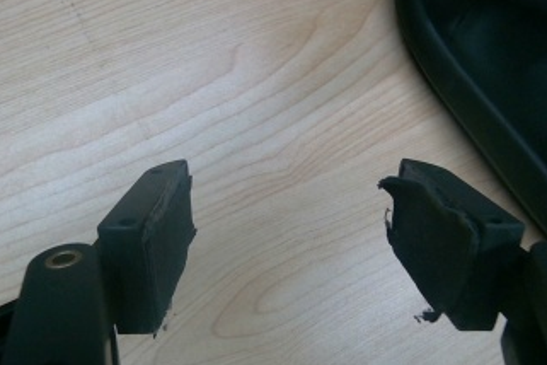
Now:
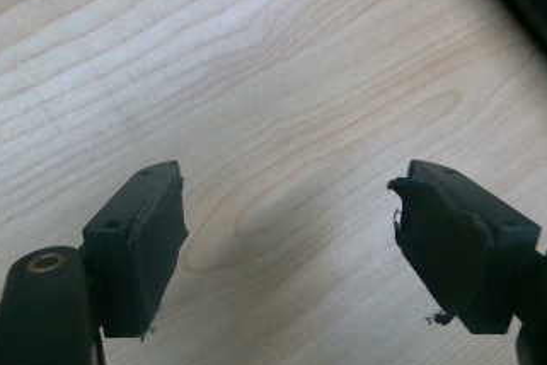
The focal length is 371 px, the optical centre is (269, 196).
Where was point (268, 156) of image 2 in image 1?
[284, 253]
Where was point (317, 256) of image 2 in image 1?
[315, 335]
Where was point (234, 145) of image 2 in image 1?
[260, 243]
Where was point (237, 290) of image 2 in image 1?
[251, 356]
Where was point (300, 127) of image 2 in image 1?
[311, 232]
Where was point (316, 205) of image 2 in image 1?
[317, 294]
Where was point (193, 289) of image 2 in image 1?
[218, 351]
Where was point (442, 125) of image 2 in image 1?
hidden
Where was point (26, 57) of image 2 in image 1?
[119, 165]
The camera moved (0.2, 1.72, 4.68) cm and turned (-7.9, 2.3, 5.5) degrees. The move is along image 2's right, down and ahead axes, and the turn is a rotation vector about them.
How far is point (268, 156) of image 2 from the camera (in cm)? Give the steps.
Same point in image 1: (284, 253)
Lens distortion: small
Corrected for the turn = (284, 253) rotated by (7.9, -2.3, -5.5) degrees = (272, 200)
Shift in y = 200 - 156 = 44 px
Pixels from centre = 200 - 196 = 4 px
Depth = (focal length * move down - pixels from centre * move ahead) / shift = (371 * 1.72 - 4 * 4.68) / 44 = (638.12 - 18.72) / 44 = 619.4 / 44 = 14.1 cm
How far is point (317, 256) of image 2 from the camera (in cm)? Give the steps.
Same point in image 1: (315, 335)
Lens distortion: small
Corrected for the turn = (315, 335) rotated by (7.9, -2.3, -5.5) degrees = (309, 275)
Shift in y = 275 - 256 = 19 px
Pixels from centre = 275 - 196 = 79 px
Depth = (focal length * move down - pixels from centre * move ahead) / shift = (371 * 1.72 - 79 * 4.68) / 19 = (638.12 - 369.72) / 19 = 268.4 / 19 = 14.1 cm
